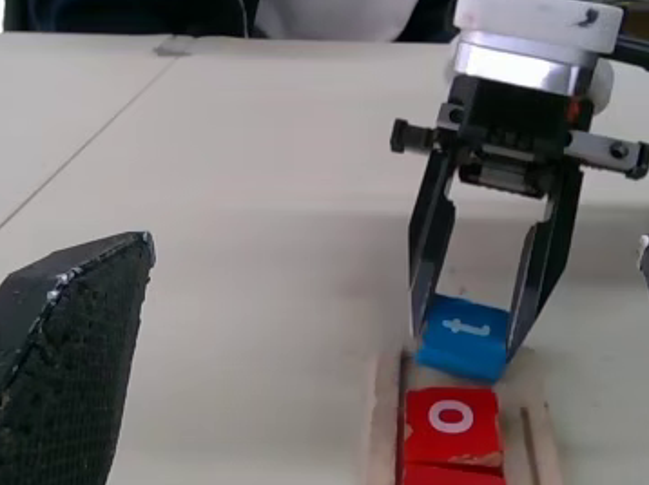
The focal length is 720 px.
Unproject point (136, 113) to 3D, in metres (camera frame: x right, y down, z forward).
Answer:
(-0.128, -0.088, 0.491)

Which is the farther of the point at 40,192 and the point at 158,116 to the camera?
the point at 158,116

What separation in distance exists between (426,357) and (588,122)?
0.387ft

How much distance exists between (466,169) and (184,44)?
454mm

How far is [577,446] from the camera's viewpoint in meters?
0.238

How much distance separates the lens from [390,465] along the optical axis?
0.225 meters

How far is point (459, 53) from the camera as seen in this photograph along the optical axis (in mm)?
263

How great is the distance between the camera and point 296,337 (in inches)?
11.09

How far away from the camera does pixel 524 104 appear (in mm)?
259

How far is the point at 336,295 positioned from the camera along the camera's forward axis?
0.305 m

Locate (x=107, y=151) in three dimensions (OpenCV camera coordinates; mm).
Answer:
(-132, -55, 437)

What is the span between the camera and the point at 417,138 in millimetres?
282

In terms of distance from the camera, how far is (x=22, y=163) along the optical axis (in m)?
0.420

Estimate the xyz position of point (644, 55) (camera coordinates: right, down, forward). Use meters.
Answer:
(0.114, -0.067, 0.250)

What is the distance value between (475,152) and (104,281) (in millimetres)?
209

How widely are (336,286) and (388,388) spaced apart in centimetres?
6.5

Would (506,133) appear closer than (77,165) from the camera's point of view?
Yes

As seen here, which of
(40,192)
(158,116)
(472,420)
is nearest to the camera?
(472,420)

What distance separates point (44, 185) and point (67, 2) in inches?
16.22

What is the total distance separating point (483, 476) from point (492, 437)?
1.6 centimetres

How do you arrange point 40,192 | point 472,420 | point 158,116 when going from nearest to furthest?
point 472,420, point 40,192, point 158,116

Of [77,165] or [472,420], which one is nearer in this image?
[472,420]

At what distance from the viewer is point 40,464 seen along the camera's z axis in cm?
6.8
